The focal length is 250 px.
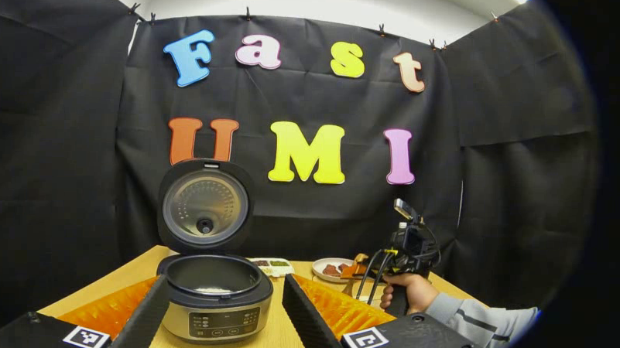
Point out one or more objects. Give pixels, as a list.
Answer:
- rice cooker [216,293]

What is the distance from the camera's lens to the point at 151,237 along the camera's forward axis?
90.1 cm

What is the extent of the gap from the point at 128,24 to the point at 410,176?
1672 mm

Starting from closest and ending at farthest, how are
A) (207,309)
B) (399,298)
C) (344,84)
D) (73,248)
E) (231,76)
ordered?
(207,309) < (399,298) < (73,248) < (231,76) < (344,84)

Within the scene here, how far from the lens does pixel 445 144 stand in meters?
1.220

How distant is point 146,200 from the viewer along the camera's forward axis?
89.6 centimetres

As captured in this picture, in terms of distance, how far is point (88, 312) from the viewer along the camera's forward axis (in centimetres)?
6.0

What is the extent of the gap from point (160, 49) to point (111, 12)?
1.236ft

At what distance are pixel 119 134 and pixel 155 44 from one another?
595 mm

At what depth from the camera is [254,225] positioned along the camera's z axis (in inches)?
39.82

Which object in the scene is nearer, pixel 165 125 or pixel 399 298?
pixel 399 298

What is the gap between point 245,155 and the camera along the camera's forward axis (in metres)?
1.031

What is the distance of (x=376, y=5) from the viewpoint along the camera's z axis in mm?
1360

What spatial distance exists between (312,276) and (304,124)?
0.727m

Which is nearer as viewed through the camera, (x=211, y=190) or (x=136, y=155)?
(x=211, y=190)

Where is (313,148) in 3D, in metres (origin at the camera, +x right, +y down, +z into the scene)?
(0.016, -0.131, 1.110)

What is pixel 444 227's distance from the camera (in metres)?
1.183

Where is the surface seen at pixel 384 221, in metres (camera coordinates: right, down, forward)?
(0.373, 0.254, 1.148)
